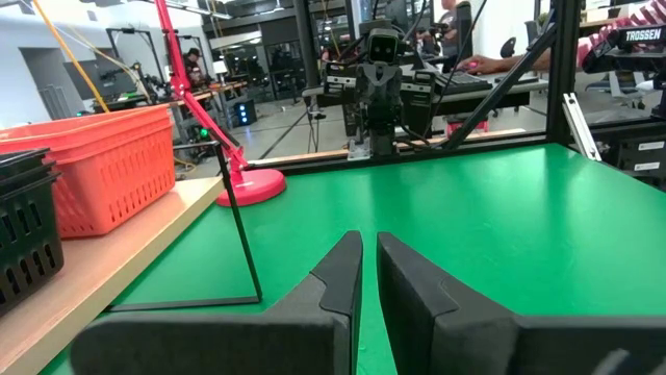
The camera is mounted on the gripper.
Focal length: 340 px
[request] What is the projected distance from the fingertips to the black basket at [31, 248] along the approach direction? Roughly is fine.
[reply] 5 cm
[request] Compute the lateral displacement of the black basket at [31, 248] from the center of the fingertips. Roughly is fine.
[reply] left by 16 cm
